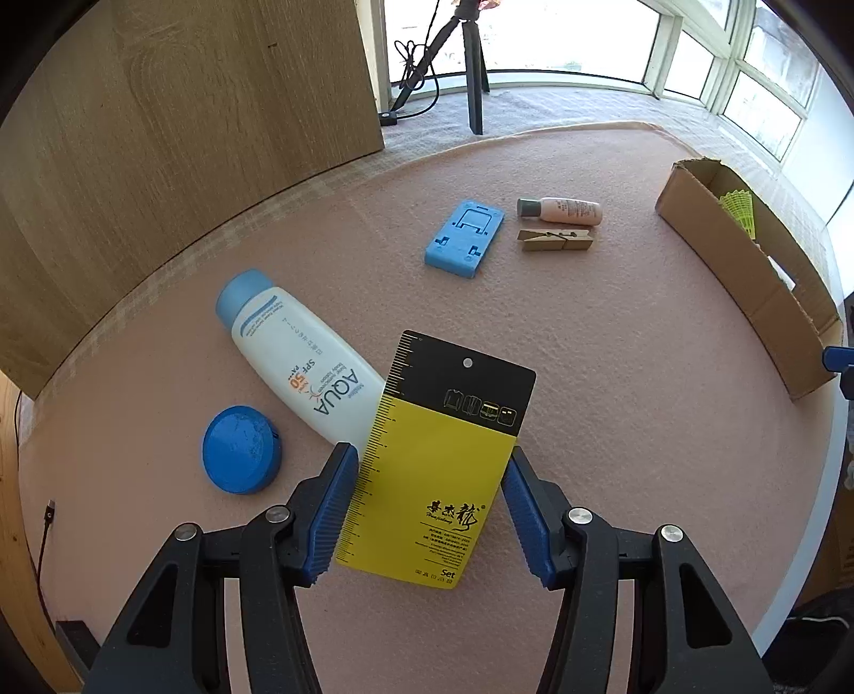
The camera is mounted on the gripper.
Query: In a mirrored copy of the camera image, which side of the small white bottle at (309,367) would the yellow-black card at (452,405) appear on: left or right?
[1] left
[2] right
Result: 1
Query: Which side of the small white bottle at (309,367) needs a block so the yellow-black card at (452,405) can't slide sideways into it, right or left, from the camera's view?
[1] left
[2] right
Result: 2
